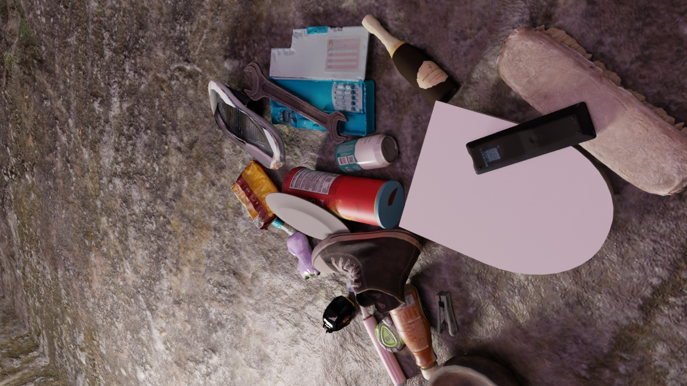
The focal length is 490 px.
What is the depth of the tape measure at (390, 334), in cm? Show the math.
Edges: (381, 319), (398, 351)
Actual size across the line of sight ≈ 6.7 cm
Size in the image = √((398 − 381)² + (351 − 319)²) = 36 px
Depth = focal length × actual size ÷ size in the image = 490 × 6.7 ÷ 36 = 91.2 cm
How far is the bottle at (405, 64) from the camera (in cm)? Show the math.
Edges: (364, 17), (450, 99)
Actual size across the line of sight ≈ 17.9 cm
Size in the image = √((450 − 364)² + (99 − 17)²) = 119 px
Depth = focal length × actual size ÷ size in the image = 490 × 17.9 ÷ 119 = 73.7 cm
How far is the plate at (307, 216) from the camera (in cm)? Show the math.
Edges: (268, 194), (346, 232)
Actual size across the line of sight ≈ 16.1 cm
Size in the image = √((346 − 268)² + (232 − 194)²) = 87 px
Depth = focal length × actual size ÷ size in the image = 490 × 16.1 ÷ 87 = 90.7 cm
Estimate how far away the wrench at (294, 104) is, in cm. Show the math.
Edges: (250, 76), (353, 136)
Actual size across the line of sight ≈ 21.4 cm
Size in the image = √((353 − 250)² + (136 − 76)²) = 119 px
Depth = focal length × actual size ÷ size in the image = 490 × 21.4 ÷ 119 = 88.1 cm
